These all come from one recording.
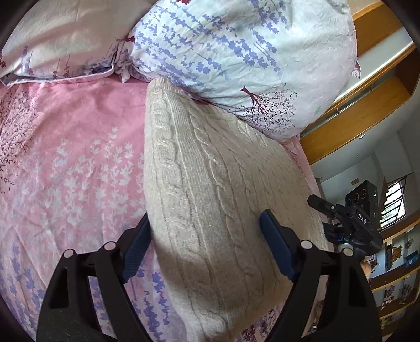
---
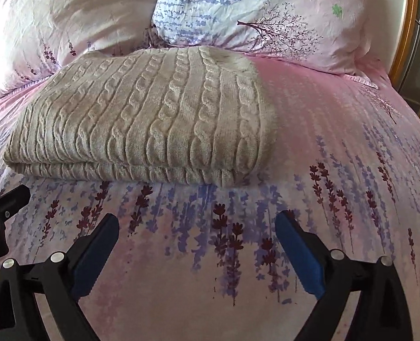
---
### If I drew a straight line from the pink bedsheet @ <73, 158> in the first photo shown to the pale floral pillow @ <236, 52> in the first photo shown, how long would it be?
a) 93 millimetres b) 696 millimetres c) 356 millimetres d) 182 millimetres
d)

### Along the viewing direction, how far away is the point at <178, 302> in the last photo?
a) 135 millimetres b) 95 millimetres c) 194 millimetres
b)

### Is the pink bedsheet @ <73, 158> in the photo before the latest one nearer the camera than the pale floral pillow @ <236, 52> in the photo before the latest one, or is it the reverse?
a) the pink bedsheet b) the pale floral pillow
a)

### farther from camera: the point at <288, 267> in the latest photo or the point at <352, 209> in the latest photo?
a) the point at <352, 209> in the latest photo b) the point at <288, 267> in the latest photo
a)

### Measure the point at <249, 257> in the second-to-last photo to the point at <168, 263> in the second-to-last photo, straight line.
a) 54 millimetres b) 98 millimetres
a)

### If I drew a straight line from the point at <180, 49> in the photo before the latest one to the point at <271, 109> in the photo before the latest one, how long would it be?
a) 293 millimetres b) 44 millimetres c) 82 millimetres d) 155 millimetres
d)

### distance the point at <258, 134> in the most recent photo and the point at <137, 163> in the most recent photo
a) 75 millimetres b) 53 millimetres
a)

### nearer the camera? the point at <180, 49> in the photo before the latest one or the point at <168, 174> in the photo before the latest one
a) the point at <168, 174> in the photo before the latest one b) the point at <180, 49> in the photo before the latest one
a)

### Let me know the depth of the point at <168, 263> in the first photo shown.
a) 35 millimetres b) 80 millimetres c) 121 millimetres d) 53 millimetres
b)

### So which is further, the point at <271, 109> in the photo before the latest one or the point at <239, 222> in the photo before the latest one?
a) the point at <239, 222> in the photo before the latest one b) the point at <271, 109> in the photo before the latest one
b)

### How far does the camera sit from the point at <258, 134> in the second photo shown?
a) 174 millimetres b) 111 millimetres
b)

